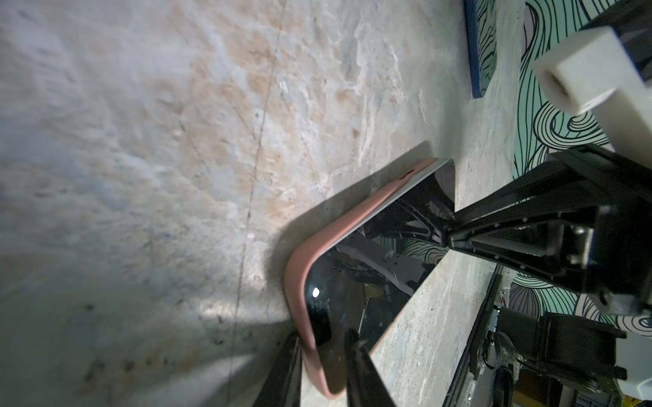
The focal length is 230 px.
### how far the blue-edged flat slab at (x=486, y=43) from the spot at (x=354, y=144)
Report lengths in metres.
I'd say 0.225 metres.

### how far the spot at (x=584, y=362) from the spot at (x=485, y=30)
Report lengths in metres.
I'd say 0.402 metres.

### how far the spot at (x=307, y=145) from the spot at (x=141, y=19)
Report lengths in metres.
I'd say 0.055 metres.

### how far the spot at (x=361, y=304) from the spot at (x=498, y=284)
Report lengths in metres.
I'd say 0.467 metres.

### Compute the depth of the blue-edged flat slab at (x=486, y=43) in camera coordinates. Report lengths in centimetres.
The blue-edged flat slab at (x=486, y=43) sits about 22.7 centimetres away.

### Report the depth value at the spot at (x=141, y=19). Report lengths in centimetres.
5.3 centimetres from the camera.

